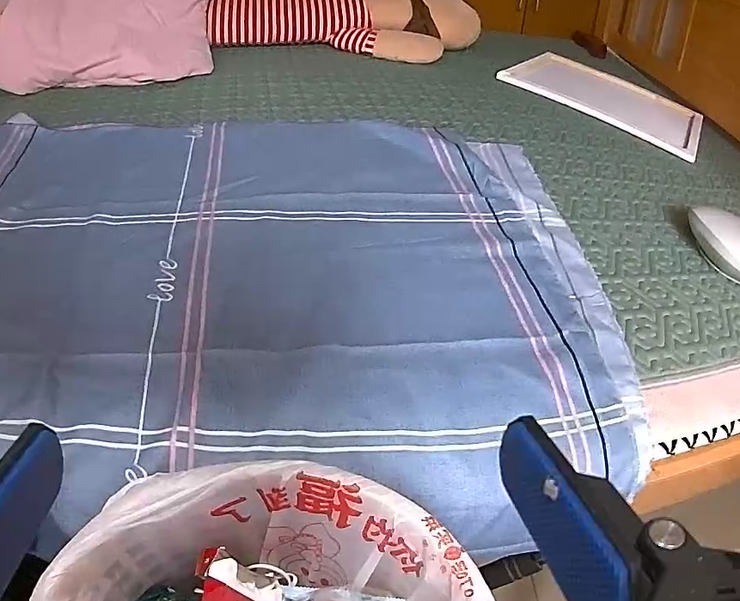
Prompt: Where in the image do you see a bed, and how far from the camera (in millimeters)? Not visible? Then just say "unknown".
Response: <657, 290>, 612 mm

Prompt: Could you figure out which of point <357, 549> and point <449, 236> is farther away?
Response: point <449, 236>

